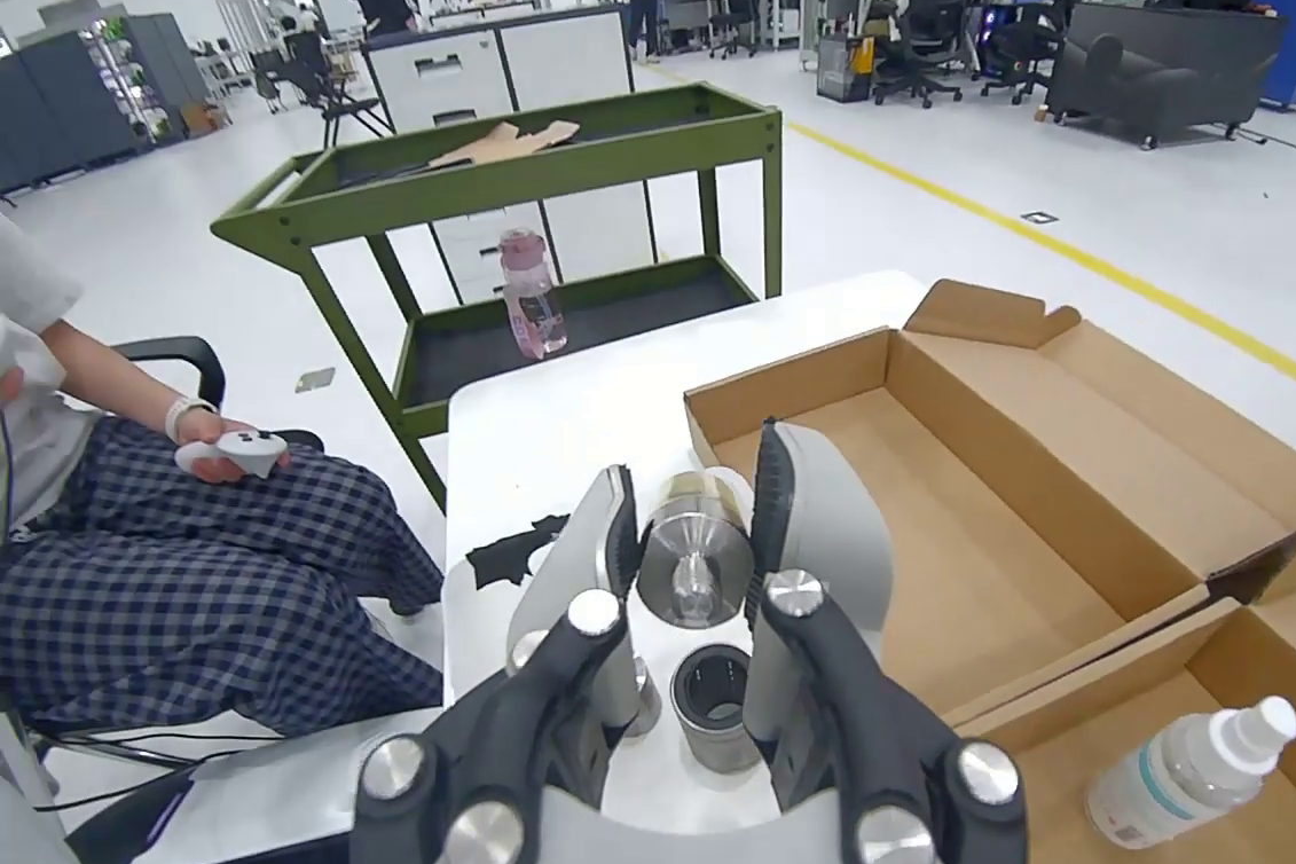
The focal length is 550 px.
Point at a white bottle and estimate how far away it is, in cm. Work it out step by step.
Location: (1186, 774)
Edges: (1171, 723), (1218, 818)
Size in the image = sqrt((1218 - 1171)**2 + (818 - 723)**2) = 106 px
Physical size ~ 4.0 cm
Distance from the camera = focal length * physical size / size in the image = 550 * 4.0 / 106 = 20.8 cm
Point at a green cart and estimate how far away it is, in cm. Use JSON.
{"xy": [516, 173], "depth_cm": 68.1}
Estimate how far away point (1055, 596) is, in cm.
36.6
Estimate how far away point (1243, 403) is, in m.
1.353
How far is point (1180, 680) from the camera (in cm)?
31.5
